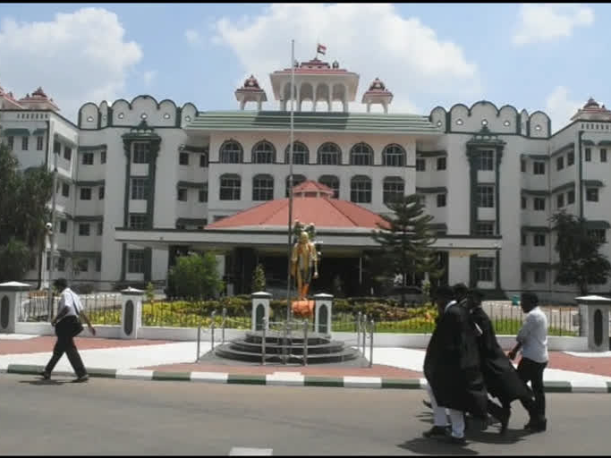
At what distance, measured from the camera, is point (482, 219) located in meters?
48.2

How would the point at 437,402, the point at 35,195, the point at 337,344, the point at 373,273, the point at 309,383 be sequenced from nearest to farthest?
the point at 437,402, the point at 309,383, the point at 337,344, the point at 373,273, the point at 35,195

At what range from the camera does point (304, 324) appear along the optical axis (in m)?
12.9

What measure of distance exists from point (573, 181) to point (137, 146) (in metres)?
32.0

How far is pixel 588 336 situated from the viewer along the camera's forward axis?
16.8 meters

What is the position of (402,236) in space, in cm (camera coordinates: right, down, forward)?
(416, 33, 2829)

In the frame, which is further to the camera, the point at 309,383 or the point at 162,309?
the point at 162,309

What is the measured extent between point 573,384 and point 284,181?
36.7 m

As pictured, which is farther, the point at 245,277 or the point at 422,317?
the point at 245,277

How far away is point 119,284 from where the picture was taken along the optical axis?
47.8 m

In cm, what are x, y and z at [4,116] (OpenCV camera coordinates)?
(-2119, -789, 4603)

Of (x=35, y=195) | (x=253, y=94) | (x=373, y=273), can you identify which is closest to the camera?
(x=373, y=273)

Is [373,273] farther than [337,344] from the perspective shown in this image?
Yes

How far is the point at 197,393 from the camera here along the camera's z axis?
32.1 ft

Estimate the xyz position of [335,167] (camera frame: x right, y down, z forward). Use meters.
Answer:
(2.20, -4.43, 47.45)

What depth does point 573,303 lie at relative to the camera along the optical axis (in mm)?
42764

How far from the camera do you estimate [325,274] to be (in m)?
36.0

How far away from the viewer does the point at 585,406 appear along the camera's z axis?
9.60 meters

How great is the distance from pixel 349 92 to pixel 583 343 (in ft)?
121

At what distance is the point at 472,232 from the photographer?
158ft

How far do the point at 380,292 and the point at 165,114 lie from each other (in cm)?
2681

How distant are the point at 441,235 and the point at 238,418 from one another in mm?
24899

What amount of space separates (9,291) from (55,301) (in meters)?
5.44
